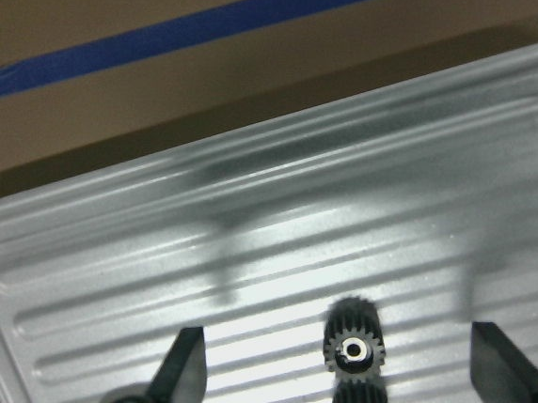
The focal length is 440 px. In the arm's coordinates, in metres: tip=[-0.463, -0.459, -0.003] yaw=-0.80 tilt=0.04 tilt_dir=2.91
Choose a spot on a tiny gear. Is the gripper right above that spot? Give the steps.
Tiny gear: pixel (354, 347)
Going straight down, the gripper lands at: (335, 334)
Offset right in the picture ≈ 0.006 m
Offset up in the picture ≈ -0.003 m
Picture right, in the arm's axes = (cos(yaw), sin(yaw)) = (cos(-0.80), sin(-0.80)) = (0.697, -0.717)
Picture up, in the arm's axes = (-sin(yaw), cos(yaw)) = (0.717, 0.697)
Move = offset right × picture right + offset up × picture up = 0.006 × (0.697, -0.717) + (-0.003) × (0.717, 0.697) = (0.002, -0.006) m
Goal = tip + move = (-0.463, -0.459) + (0.002, -0.006) = (-0.461, -0.465) m
Length of the move = √(0.002² + (-0.006)²) = 0.006 m
Lined up (within 0.02 m)? 0.006 < 0.02, so yes
